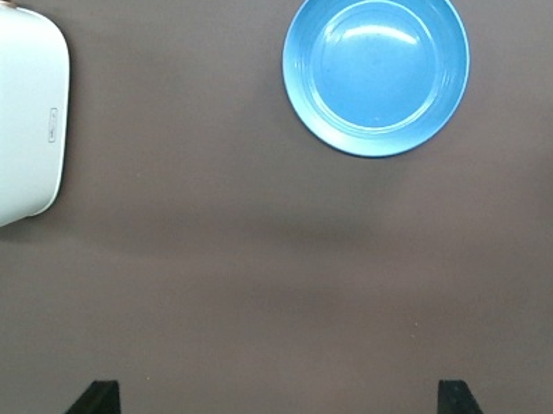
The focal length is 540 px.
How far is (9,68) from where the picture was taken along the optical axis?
0.506 m

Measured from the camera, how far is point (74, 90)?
0.630 m

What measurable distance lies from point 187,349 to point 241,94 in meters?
0.324

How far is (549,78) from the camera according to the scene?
571mm

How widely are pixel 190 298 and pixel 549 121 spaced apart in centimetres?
47.2

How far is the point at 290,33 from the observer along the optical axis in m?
0.568

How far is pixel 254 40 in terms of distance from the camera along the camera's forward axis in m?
0.597

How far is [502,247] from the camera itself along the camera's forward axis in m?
0.618

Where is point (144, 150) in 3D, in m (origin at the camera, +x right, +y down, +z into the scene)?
(-0.153, -0.067, 0.638)

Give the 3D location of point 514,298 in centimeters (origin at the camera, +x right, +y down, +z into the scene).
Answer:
(28.7, 11.0, 63.0)

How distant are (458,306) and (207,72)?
40.5 centimetres

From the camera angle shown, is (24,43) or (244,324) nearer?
(24,43)

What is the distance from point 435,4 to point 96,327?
55.6 cm

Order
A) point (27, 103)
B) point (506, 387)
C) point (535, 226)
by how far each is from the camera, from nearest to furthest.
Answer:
point (27, 103) < point (535, 226) < point (506, 387)

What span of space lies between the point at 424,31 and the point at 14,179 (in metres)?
0.449

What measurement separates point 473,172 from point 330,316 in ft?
0.797

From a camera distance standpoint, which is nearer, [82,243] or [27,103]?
[27,103]

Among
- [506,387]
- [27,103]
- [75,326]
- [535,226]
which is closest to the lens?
[27,103]

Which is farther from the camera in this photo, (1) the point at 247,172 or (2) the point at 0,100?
(1) the point at 247,172

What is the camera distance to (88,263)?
67.6cm

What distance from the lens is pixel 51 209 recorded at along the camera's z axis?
0.666m

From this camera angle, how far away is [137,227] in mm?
660

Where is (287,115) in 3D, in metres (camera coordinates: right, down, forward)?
(0.013, -0.105, 0.612)
